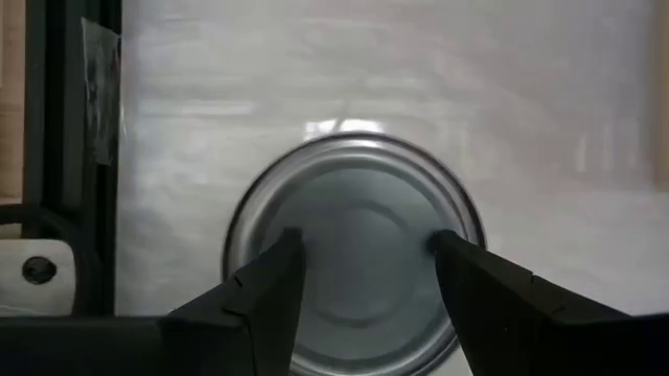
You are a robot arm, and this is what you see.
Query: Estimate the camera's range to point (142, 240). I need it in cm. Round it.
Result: approx. 14 cm
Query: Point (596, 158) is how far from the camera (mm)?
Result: approx. 143 mm
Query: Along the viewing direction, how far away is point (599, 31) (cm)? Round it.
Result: approx. 14 cm
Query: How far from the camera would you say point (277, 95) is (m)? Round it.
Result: approx. 0.14 m
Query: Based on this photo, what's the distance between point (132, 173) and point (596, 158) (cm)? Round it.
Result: approx. 19 cm
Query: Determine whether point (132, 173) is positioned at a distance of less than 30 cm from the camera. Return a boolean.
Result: true
